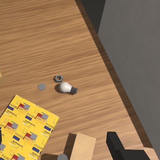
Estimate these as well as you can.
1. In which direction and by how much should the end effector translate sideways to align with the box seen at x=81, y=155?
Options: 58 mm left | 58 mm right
58 mm right
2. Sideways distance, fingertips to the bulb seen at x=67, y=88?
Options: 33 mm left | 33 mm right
33 mm right
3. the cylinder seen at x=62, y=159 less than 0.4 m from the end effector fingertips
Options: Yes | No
Yes
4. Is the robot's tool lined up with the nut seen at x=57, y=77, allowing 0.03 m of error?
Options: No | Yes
No
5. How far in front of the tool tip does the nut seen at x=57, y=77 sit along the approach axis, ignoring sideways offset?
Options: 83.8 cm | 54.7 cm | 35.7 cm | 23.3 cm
35.7 cm
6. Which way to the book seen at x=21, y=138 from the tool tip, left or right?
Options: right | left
left
